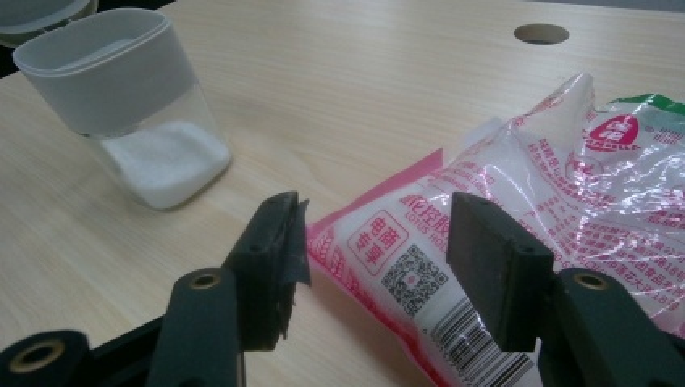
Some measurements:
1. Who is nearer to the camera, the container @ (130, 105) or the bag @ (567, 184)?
the bag
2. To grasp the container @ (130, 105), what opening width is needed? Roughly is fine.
~7 cm
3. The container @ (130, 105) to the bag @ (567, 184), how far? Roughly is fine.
~22 cm
